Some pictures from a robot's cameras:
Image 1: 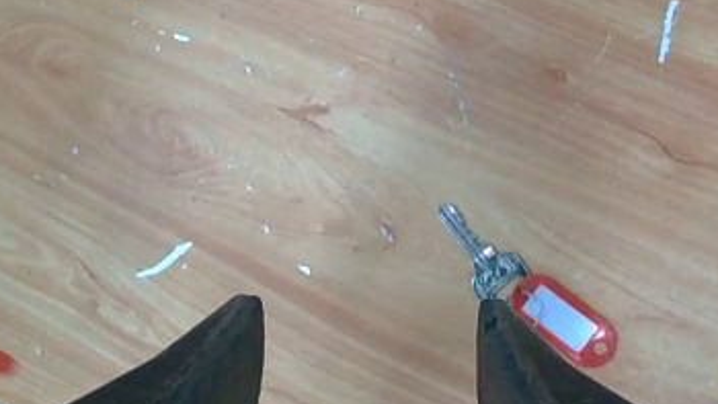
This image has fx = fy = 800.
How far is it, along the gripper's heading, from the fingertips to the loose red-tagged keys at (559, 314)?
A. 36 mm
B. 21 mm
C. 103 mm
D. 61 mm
C
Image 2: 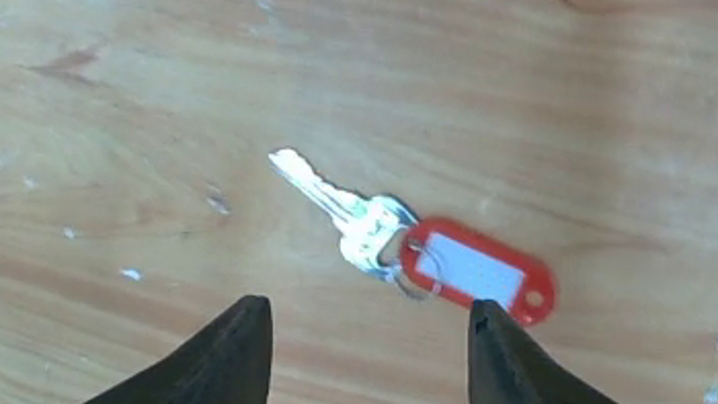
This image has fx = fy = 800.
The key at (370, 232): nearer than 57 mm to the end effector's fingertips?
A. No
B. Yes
A
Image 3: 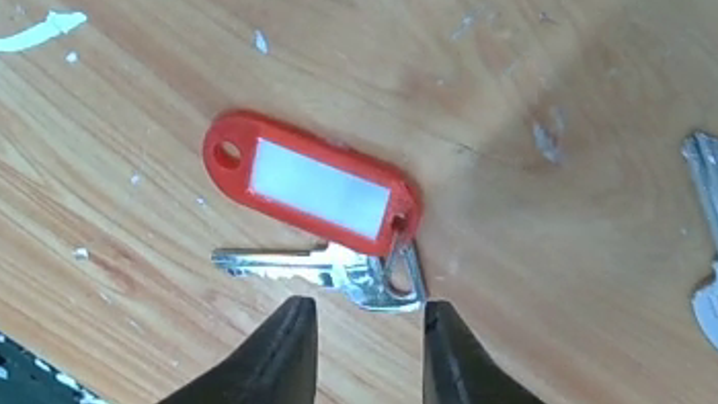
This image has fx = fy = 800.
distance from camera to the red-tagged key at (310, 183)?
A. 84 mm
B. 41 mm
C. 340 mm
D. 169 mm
D
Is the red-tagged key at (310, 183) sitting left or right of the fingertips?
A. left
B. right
A
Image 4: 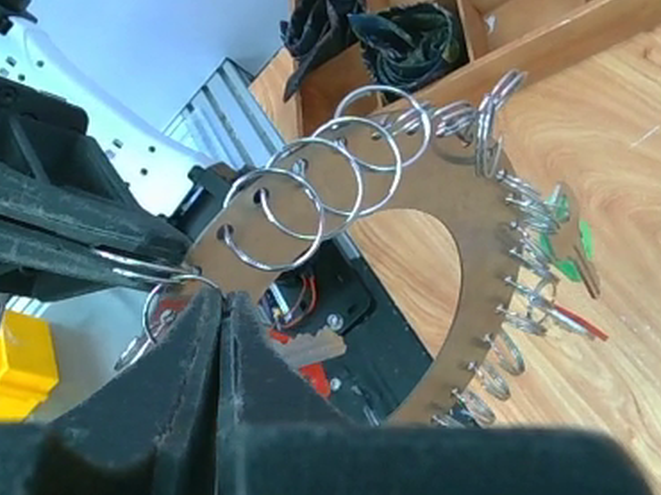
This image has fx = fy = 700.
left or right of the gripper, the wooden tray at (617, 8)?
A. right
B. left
A
